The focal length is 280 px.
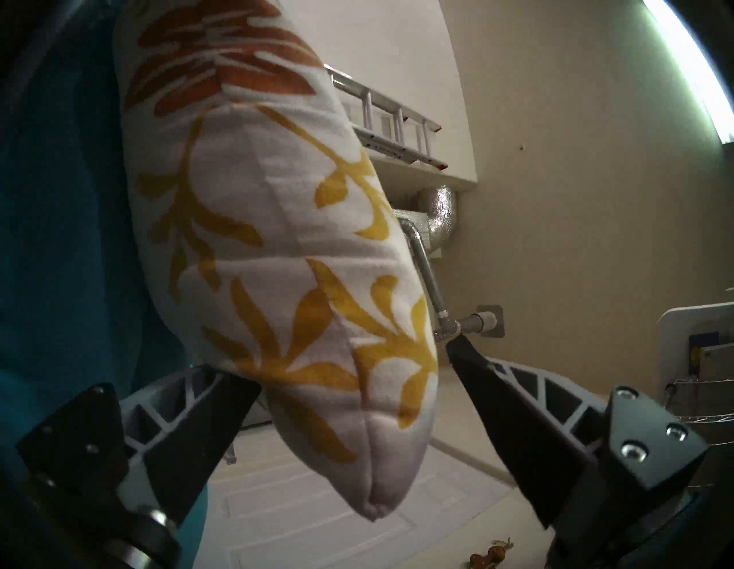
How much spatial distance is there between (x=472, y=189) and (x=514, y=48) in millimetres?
1261

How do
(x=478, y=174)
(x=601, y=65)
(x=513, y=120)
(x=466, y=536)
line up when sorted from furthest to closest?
(x=478, y=174), (x=513, y=120), (x=601, y=65), (x=466, y=536)

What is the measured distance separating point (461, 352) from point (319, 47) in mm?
2274

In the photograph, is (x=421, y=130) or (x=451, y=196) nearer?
(x=421, y=130)

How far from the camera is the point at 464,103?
247.1 cm

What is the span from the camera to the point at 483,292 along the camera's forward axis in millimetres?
2447

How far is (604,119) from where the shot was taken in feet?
4.83

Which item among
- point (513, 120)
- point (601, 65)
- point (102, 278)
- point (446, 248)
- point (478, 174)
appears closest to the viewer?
point (102, 278)

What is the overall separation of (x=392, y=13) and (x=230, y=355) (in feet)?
10.14

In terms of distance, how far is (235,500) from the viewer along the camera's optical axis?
1.03 meters

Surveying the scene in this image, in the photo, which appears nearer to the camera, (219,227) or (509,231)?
(219,227)

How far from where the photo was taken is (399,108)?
6.456 feet

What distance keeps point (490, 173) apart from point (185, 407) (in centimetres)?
270.9

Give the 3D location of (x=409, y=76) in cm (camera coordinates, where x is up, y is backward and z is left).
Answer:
(165.6, -211.4, -38.4)

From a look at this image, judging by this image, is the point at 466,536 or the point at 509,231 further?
the point at 509,231

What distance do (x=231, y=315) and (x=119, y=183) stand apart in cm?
10.3

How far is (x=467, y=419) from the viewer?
5.341 feet

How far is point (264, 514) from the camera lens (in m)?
0.95

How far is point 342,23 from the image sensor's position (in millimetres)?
1800

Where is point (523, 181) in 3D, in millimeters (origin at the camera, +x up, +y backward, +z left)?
(764, -2061, -1260)

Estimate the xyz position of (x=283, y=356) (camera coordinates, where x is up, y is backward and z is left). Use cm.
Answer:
(-2.1, -7.3, 2.1)

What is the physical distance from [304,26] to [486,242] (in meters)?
2.17

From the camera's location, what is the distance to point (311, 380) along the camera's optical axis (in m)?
0.07
